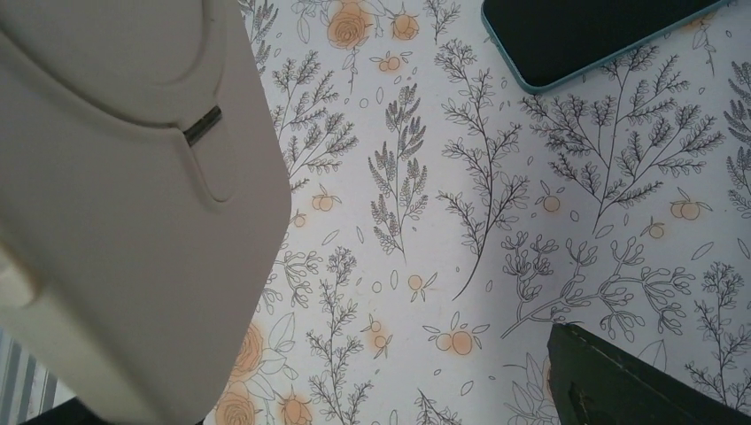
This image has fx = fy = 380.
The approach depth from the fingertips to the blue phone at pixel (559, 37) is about 174 mm.
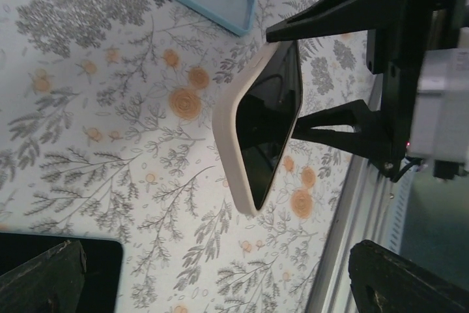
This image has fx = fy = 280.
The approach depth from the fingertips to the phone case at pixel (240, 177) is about 52 mm.
